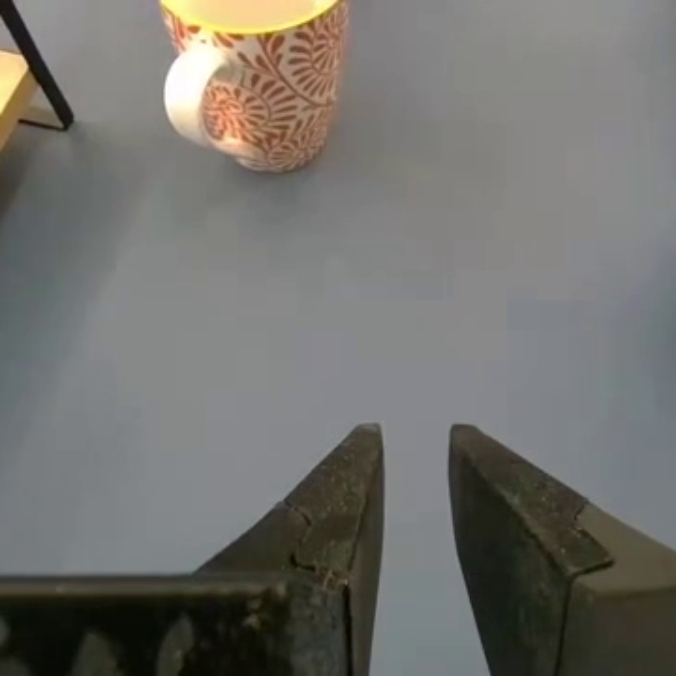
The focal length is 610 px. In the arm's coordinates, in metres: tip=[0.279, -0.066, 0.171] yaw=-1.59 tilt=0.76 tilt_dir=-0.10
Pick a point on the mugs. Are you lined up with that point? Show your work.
Mugs: at (278, 91)
Going straight down, the gripper lands at: (355, 545)
Error right in the picture ≈ -0.041 m
Error up in the picture ≈ 0.191 m
Picture right, in the arm's axes = (cos(yaw), sin(yaw)) = (cos(-1.59), sin(-1.59)) = (-0.019, -1.000)
Picture up, in the arm's axes = (-sin(yaw), cos(yaw)) = (1.000, -0.019)
Move = error right × picture right + error up × picture up = -0.041 × (-0.019, -1.000) + 0.191 × (1.000, -0.019) = (0.192, 0.037) m
Goal = tip + move = (0.279, -0.066) + (0.192, 0.037) = (0.471, -0.029) m
Distance to move = √(0.192² + 0.037²) = 0.196 m
Lined up (within 0.02 m)? 0.196 ≥ 0.02, so no
